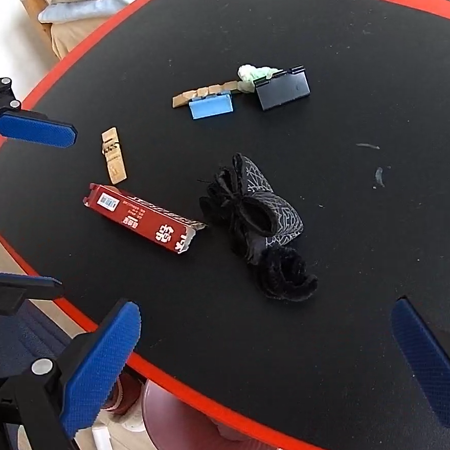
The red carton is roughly 0.02 m across.
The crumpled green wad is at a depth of 0.22 m.
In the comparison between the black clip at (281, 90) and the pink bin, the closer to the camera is the black clip.
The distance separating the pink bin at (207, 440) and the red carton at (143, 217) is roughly 0.46 m.
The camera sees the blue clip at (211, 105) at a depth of 0.22 m.
